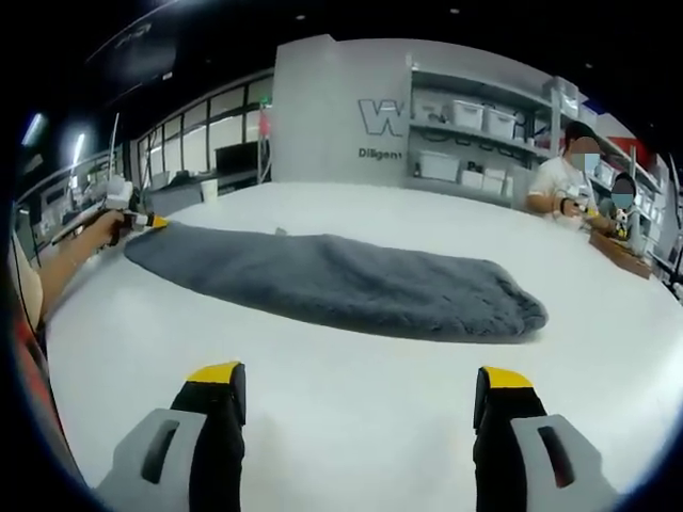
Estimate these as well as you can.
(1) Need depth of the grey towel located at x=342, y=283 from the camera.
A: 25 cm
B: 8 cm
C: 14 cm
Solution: A
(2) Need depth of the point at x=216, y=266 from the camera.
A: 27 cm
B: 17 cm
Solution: A
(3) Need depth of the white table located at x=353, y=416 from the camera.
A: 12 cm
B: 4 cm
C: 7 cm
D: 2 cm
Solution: A
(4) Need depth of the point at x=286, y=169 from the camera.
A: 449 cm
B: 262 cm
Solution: B
